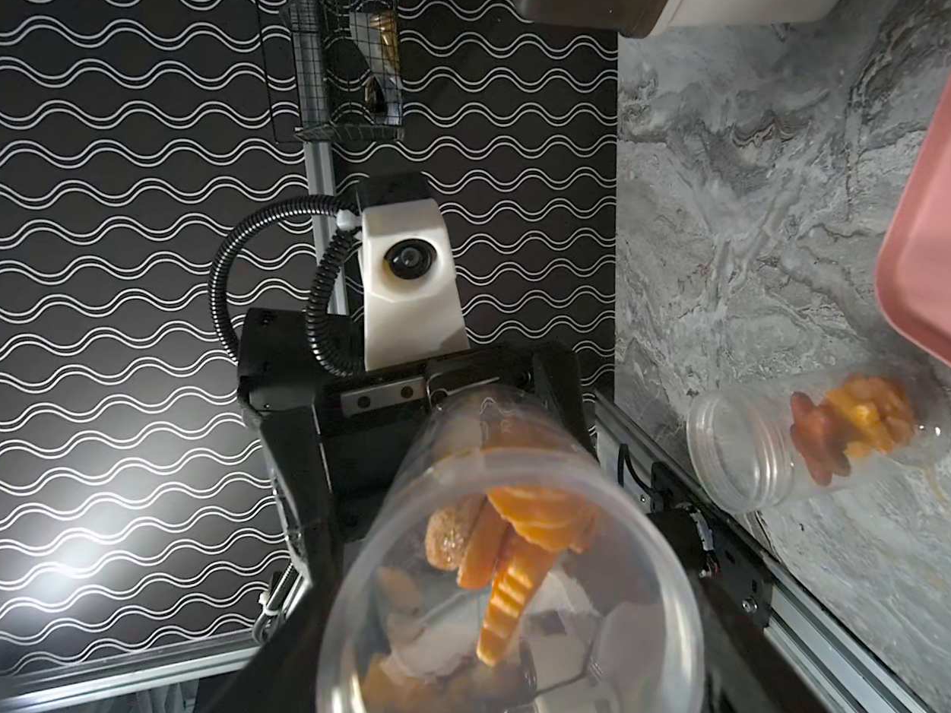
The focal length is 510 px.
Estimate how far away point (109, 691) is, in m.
0.696
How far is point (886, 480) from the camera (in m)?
0.329
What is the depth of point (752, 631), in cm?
8.2
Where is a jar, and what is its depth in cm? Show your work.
Position in the image: (801, 435)
Endpoints: (692, 459), (947, 401)
Size in pixels = √((947 - 692)² + (459 - 401)²) = 262 px
Physical size ≈ 14.6 cm
Distance from the camera = focal length × physical size / size in pixels = 510 × 14.6 / 262 = 28.4 cm
